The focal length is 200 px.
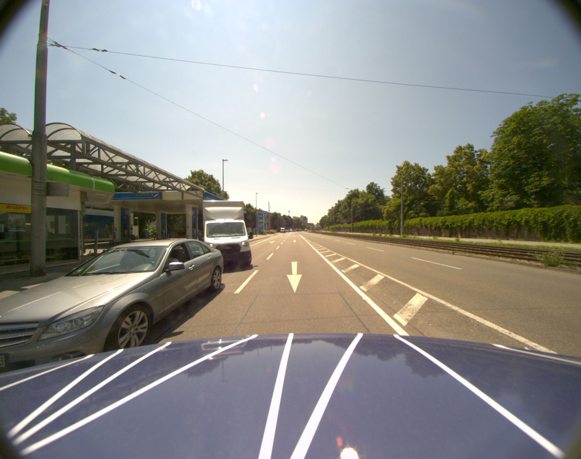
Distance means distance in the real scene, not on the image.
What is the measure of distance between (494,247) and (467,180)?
78.7ft

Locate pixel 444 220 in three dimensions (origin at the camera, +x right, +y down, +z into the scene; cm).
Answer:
(2113, -158, 2820)

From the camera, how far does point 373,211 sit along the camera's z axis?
65.0m

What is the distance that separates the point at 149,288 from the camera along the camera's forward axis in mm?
3130

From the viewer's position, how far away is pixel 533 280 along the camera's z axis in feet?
20.8

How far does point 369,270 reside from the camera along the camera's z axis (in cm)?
781

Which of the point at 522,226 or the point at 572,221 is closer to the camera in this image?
the point at 572,221

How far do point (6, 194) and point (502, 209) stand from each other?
115 ft

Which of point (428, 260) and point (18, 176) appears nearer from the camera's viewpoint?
point (18, 176)

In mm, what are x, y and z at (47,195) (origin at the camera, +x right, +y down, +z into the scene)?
(-8477, -1243, 7087)

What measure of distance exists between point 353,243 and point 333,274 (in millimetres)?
16034

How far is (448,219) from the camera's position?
27770mm

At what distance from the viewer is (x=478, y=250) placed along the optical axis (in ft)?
49.2

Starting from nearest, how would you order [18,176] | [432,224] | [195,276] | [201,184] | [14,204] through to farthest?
[195,276] → [18,176] → [14,204] → [432,224] → [201,184]

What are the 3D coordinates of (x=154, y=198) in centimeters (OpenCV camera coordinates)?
(-1331, -321, 1979)

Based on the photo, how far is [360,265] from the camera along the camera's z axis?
9095mm

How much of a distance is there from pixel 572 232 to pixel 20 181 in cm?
3203

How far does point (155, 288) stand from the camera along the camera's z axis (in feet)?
10.6

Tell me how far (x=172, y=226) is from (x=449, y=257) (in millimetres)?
57517

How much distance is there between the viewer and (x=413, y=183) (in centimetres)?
4246

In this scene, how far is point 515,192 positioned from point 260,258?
2706 centimetres

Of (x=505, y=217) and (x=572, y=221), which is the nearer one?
(x=572, y=221)

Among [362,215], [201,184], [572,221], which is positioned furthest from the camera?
[362,215]
